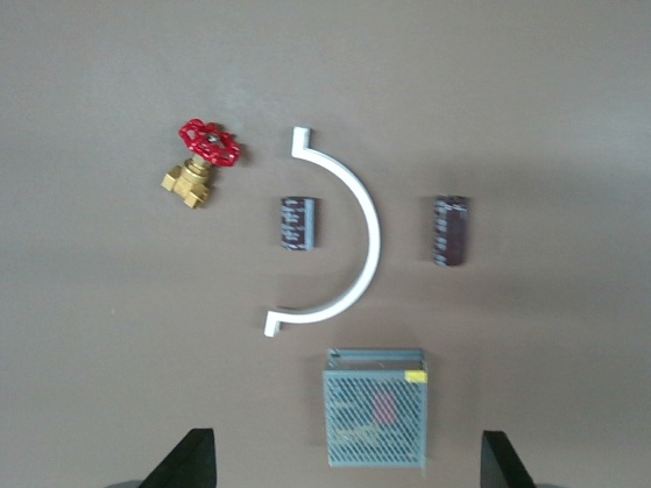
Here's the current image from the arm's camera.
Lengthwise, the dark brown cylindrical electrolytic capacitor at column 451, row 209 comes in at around 6.2 cm.
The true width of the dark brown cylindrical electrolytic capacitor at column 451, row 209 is 2.9 cm.
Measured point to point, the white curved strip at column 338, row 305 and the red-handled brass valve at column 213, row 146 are 17.7 cm apart.
